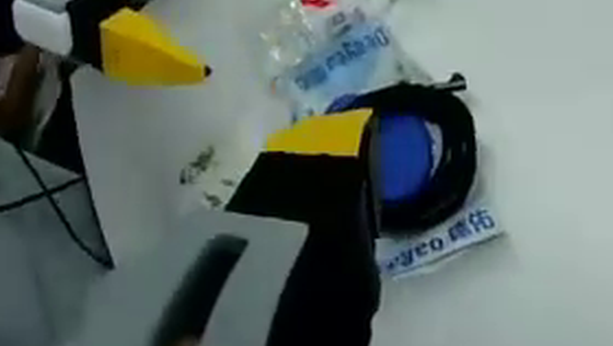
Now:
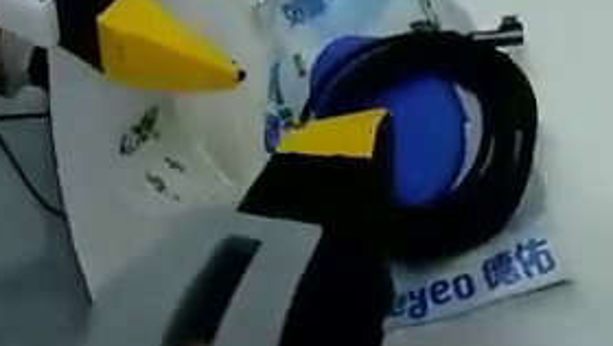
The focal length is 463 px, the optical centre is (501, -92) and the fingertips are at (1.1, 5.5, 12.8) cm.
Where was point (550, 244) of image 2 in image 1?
[490, 212]
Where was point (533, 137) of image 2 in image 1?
[474, 147]
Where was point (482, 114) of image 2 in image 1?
[442, 138]
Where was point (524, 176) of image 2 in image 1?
[471, 172]
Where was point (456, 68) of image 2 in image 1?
[422, 108]
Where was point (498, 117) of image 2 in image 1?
[452, 137]
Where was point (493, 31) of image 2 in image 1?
[447, 82]
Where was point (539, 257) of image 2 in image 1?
[483, 220]
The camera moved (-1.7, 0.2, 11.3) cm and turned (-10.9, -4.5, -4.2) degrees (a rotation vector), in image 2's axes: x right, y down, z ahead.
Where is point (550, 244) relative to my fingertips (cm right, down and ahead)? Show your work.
In image 1: (490, 212)
Lens distortion: large, but it has little effect on this depth
Corrected for the turn = (490, 212) rotated by (10.9, 4.5, 4.2) degrees = (509, 99)
Parallax in y = 99 - 244 = -145 px
Pixels from centre = 99 - (-92) = 191 px
Depth = (focal length × move down - pixels from centre × move ahead) / parallax = (463 × 0.2 - 191 × 11.3) / (-145) = (92.6 - 2158.3) / (-145) = -2065.7 / (-145) = 14.2 cm
Right of the camera ≈ 1.9 cm
Down from the camera ≈ 12.9 cm
From the fingertips = (right, down, depth) - fingertips = (1.9, 12.9, 14.2) - (1.1, 5.5, 12.8) = (0.8, 7.4, 1.4) cm
Between the fingers? no
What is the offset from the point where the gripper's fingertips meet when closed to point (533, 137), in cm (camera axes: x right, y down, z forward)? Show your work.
In image 1: (474, 147)
Lens distortion: too large to triangulate
Depth ≈ 16.6 cm
Right of the camera ≈ 1.3 cm
Down from the camera ≈ 9.0 cm
From the fingertips = (right, down, depth) - fingertips = (1.3, 9.0, 16.6) - (1.1, 5.5, 12.8) = (0.2, 3.5, 3.8) cm
Between the fingers? no
